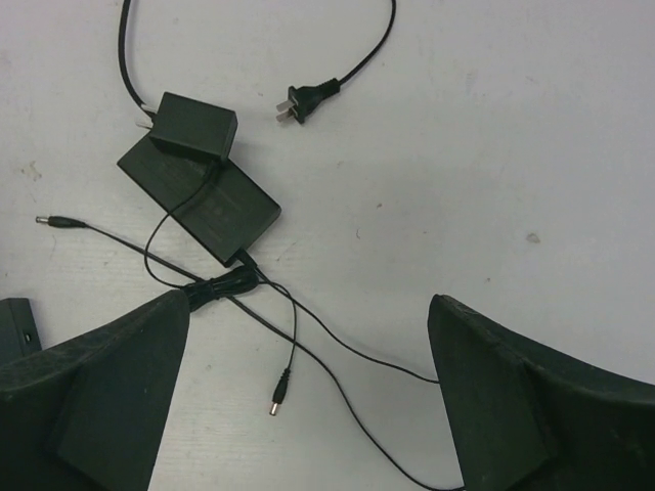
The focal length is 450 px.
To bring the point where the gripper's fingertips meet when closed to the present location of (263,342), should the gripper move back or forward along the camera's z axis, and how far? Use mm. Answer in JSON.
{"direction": "forward", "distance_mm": 187}

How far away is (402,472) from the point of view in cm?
33.7

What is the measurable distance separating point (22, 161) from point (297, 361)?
261 mm

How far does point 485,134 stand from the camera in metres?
0.377

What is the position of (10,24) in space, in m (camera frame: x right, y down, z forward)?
(-0.251, -0.176, 0.341)

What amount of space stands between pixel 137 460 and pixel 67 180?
29.3 cm

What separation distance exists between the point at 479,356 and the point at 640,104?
16.15 inches

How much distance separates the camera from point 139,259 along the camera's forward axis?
333 mm

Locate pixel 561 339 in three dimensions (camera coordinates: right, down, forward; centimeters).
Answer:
(19.0, 7.6, 36.4)

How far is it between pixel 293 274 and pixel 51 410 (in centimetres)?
27.6

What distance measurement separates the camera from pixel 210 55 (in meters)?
0.357

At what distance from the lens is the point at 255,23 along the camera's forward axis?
1.197 ft

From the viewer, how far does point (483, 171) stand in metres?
0.373

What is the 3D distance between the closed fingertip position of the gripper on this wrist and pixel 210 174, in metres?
0.184

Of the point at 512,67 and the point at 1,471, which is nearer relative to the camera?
the point at 1,471

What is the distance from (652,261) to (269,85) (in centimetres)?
35.5

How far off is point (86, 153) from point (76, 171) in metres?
0.016

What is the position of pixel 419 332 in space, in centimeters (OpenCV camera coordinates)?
(7.2, 6.9, 35.1)

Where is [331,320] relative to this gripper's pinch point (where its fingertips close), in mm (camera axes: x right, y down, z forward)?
(10, 40, 195)

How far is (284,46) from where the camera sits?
366 mm

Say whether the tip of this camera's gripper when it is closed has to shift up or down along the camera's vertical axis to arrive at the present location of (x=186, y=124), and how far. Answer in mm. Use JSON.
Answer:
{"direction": "up", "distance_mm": 97}

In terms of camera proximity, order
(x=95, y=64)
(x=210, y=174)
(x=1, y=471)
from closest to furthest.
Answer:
(x=1, y=471) → (x=210, y=174) → (x=95, y=64)

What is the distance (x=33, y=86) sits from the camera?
0.338 m

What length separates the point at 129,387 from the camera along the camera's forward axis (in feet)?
0.327

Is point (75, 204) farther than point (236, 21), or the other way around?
point (236, 21)

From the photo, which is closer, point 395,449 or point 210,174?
point 210,174

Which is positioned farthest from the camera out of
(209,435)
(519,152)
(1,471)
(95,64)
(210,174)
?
(519,152)
